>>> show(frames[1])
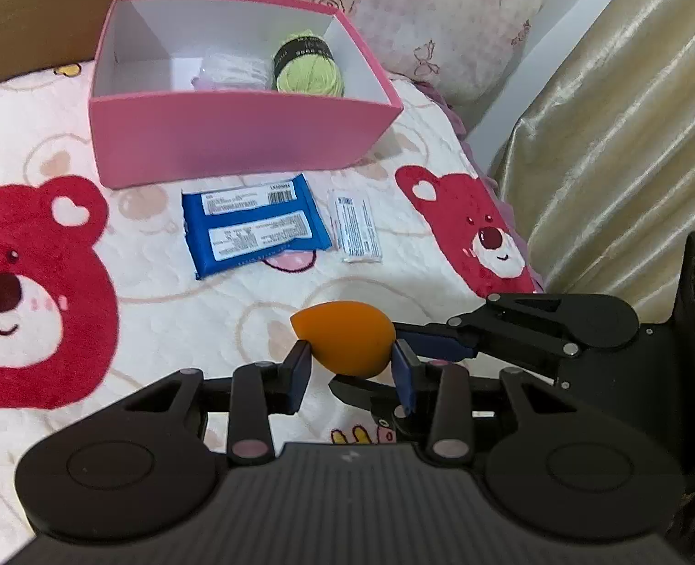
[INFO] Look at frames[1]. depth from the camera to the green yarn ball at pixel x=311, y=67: 0.334 meters
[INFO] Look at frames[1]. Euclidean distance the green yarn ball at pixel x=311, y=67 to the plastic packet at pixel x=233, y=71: 0.093 meters
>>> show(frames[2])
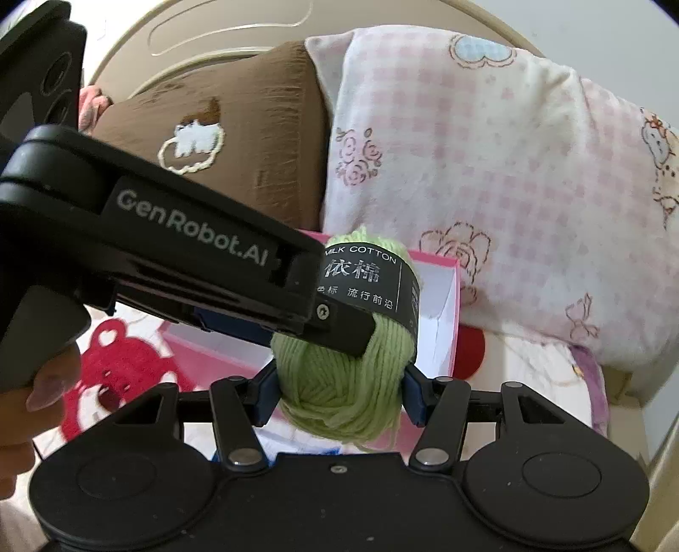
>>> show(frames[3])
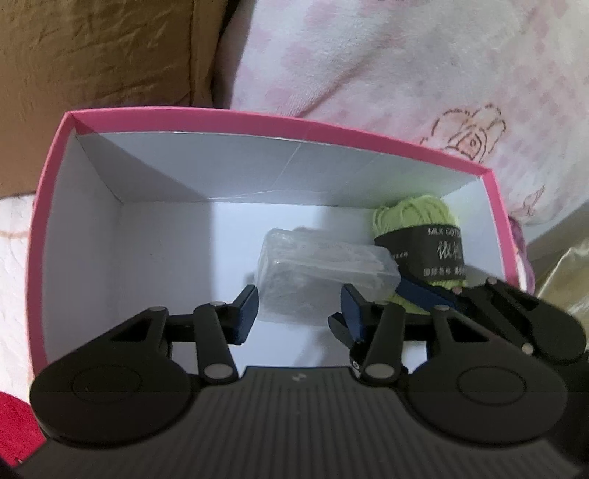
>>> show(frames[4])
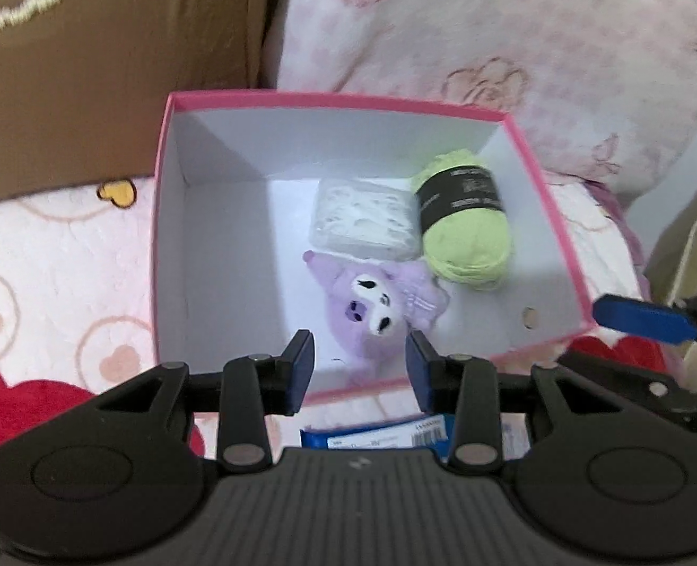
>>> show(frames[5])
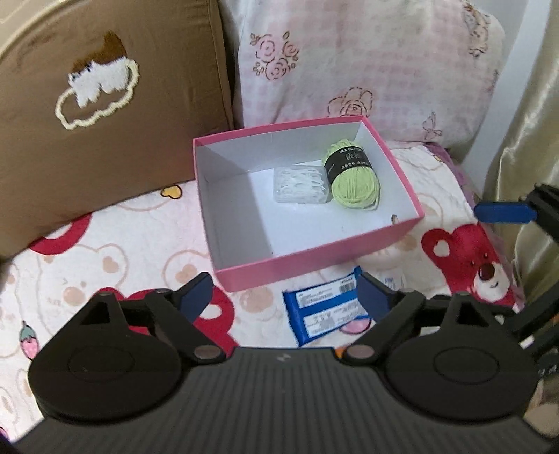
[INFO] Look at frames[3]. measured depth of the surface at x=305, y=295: 0.151 meters
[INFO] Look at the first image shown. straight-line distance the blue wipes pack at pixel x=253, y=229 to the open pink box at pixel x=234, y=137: 0.084 meters
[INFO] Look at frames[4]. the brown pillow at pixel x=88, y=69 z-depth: 0.206 meters
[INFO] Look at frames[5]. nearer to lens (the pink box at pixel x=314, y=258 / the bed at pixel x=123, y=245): the pink box
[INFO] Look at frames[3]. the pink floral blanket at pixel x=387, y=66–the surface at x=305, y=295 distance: 0.141 meters
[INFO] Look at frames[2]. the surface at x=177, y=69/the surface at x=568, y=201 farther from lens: the surface at x=177, y=69
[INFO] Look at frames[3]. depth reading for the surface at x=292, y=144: 0.137 meters
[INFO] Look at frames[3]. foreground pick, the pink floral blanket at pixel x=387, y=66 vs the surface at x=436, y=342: the surface at x=436, y=342
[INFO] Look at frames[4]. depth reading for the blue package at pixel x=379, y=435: 0.282 meters
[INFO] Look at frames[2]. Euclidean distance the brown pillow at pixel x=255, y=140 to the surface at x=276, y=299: 0.394 meters
